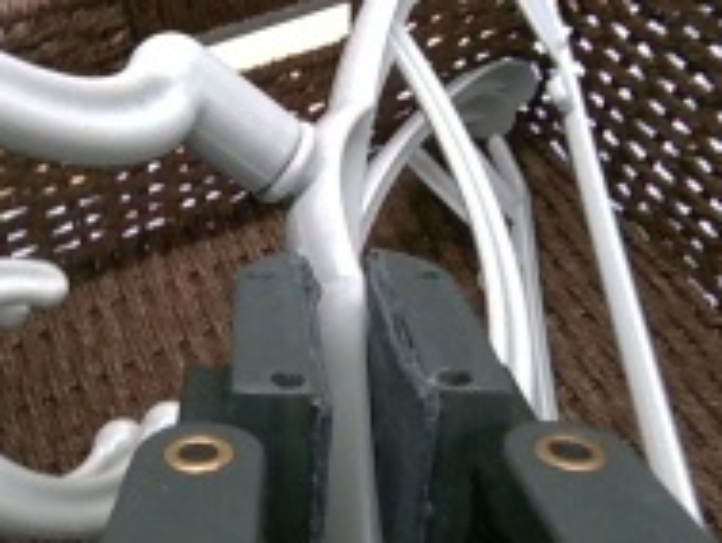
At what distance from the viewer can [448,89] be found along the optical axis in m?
0.329

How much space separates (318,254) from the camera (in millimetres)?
98

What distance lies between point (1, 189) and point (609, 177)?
229mm

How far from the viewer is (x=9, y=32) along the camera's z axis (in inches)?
9.43

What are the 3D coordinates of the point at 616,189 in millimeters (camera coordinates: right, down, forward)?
(97, -32, 337)

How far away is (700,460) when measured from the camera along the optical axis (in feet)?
0.903

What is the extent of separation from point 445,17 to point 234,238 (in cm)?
11.7

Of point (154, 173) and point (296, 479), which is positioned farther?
point (154, 173)

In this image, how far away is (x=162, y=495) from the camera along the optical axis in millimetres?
63

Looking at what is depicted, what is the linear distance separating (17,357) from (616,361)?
21.2cm

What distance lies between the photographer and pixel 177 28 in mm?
266

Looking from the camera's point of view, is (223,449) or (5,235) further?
(5,235)

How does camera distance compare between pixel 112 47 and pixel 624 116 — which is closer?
pixel 112 47

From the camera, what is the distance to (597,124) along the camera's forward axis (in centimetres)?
33.2

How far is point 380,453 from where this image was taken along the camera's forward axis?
0.087 m

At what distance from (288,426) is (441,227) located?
0.864 feet

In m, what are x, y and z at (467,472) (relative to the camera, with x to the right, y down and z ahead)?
(0.010, 0.018, 0.078)

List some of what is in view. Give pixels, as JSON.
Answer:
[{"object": "grey hanger", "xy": [341, 139]}]
